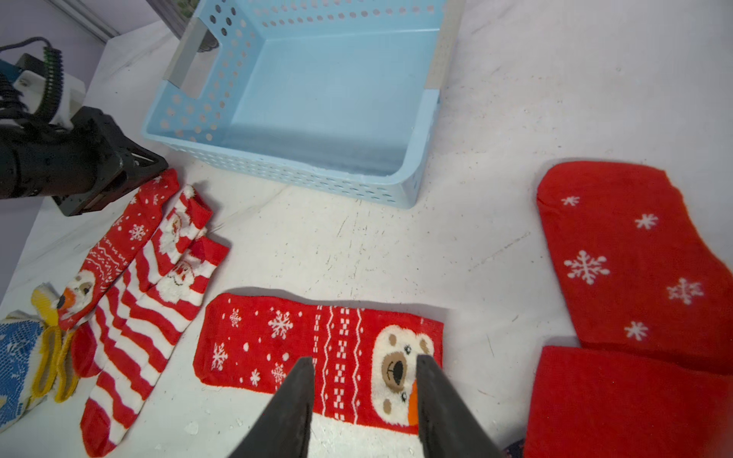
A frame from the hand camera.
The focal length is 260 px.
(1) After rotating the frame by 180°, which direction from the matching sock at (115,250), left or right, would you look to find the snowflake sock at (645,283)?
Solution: left
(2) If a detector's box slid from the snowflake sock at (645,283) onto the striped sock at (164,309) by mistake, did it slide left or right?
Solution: left
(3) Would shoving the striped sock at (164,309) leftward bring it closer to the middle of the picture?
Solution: no
